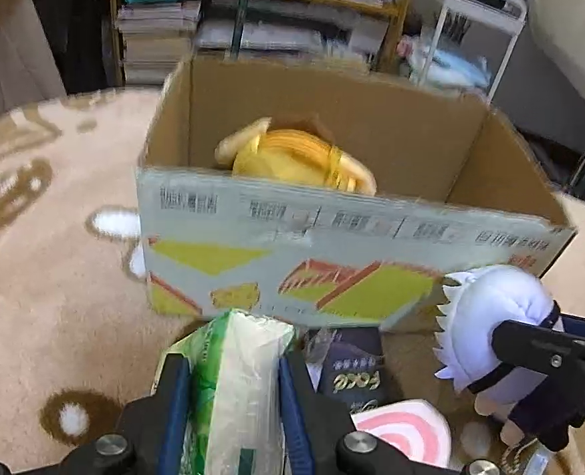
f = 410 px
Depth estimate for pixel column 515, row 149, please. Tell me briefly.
About 27.1 cm from the camera.

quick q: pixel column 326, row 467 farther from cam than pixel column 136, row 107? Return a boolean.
false

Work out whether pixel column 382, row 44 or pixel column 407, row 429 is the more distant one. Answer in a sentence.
I'd go with pixel column 382, row 44.

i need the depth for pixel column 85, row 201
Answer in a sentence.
The camera is 30.1 cm from pixel column 85, row 201.

